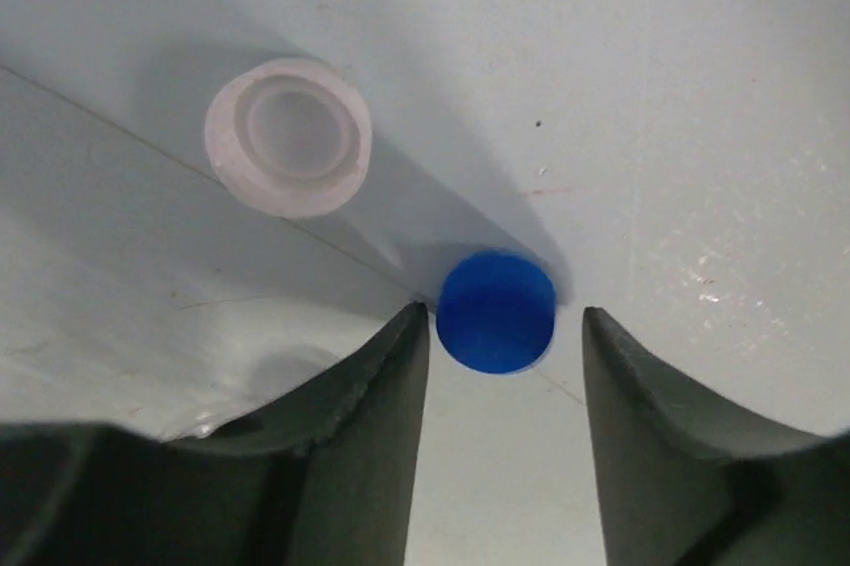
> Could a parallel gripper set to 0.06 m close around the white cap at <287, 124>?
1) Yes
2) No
1) Yes
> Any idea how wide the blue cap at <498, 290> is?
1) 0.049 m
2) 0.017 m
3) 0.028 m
3) 0.028 m
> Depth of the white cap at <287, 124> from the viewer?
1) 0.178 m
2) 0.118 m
2) 0.118 m
